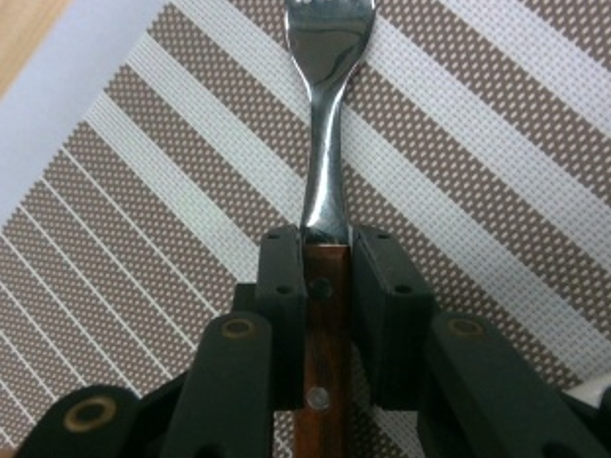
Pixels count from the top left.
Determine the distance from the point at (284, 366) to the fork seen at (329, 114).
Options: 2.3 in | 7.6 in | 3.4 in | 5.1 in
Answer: 2.3 in
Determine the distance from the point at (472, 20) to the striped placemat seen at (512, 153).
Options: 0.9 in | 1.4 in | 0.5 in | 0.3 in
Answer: 1.4 in
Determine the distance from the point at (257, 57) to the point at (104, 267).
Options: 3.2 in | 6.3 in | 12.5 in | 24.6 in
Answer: 3.2 in
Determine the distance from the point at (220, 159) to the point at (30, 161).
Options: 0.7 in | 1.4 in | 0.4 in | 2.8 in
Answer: 2.8 in
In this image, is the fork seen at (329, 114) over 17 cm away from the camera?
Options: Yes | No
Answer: No
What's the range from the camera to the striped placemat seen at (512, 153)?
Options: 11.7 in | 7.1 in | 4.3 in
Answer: 4.3 in
